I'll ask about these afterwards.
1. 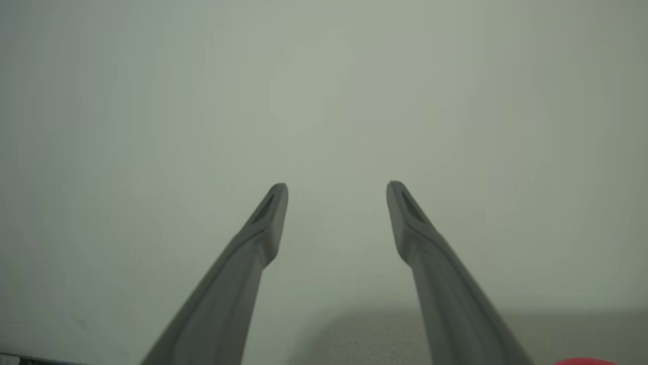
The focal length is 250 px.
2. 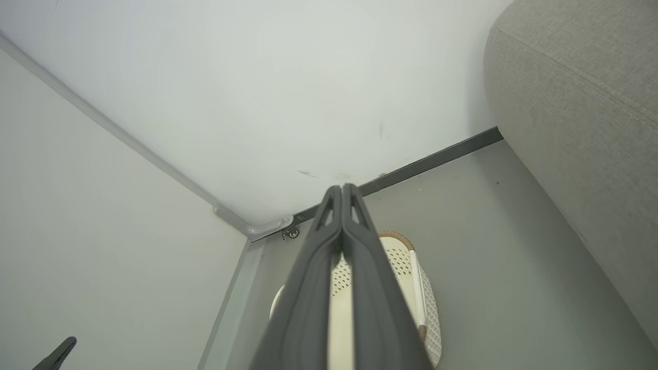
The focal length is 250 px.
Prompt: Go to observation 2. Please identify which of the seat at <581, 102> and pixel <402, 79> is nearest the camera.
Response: The seat at <581, 102>.

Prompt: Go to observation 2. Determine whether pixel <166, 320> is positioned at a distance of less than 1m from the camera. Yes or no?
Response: Yes.

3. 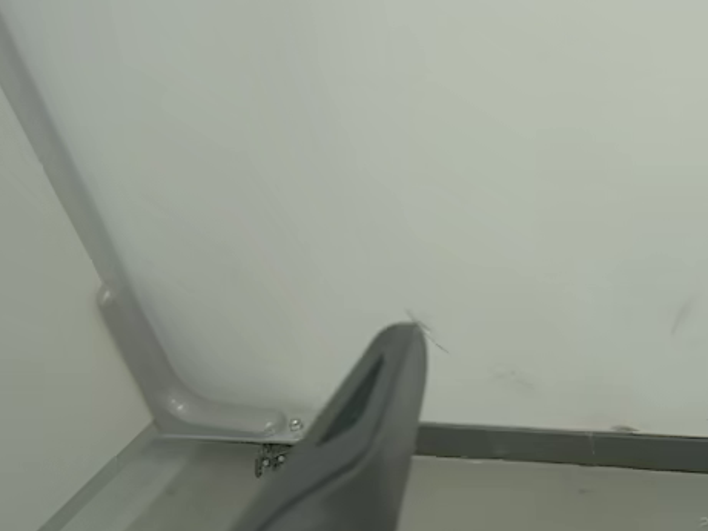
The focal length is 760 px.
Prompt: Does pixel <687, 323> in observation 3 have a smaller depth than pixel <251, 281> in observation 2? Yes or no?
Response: Yes.

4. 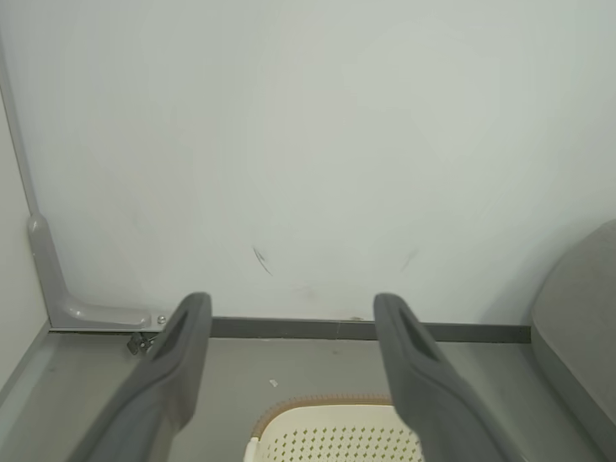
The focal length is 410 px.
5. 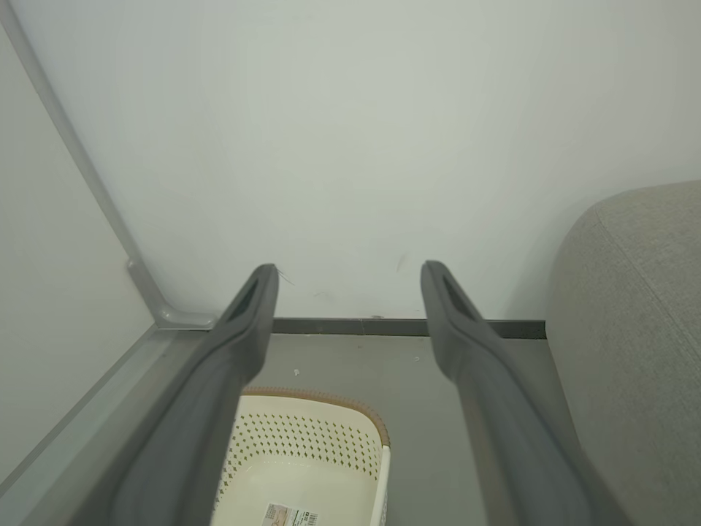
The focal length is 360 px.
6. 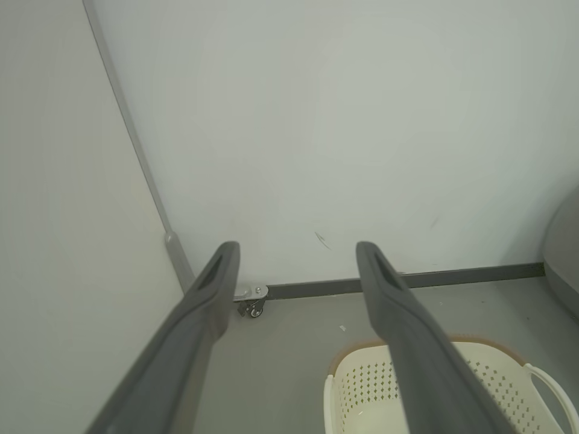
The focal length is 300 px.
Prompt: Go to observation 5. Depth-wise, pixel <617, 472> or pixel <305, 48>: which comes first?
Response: Pixel <617, 472>.

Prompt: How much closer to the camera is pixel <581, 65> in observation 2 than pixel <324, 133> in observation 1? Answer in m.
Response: 0.169m.

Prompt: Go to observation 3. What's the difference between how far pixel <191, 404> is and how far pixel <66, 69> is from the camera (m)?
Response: 0.129m.

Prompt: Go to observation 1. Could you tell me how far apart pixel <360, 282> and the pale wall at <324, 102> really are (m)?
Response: 0.339m.

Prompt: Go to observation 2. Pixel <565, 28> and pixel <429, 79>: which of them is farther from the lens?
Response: Pixel <429, 79>.

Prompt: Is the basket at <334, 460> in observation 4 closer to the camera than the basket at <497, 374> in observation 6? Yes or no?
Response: No.

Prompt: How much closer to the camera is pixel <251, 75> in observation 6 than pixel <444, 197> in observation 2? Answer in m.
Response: 0.117m.

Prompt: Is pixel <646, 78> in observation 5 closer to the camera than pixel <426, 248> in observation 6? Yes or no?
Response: Yes.

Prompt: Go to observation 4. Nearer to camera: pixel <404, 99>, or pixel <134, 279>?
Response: Pixel <404, 99>.

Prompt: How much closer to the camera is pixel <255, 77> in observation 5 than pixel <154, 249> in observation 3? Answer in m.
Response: 0.319m.

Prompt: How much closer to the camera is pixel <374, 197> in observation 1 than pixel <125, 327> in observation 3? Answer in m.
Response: 0.439m.

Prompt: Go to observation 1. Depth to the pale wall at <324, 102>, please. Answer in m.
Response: 0.380m.

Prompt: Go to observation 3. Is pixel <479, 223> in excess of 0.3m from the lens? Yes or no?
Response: Yes.

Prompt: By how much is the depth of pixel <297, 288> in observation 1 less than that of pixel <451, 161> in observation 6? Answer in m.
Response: 0.076m.

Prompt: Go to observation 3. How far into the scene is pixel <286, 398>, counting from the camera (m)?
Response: 0.881m.

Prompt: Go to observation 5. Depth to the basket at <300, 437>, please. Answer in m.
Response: 0.544m.

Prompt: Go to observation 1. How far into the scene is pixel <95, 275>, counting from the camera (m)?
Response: 0.479m.

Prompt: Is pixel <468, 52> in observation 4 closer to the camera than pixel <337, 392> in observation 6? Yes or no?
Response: No.

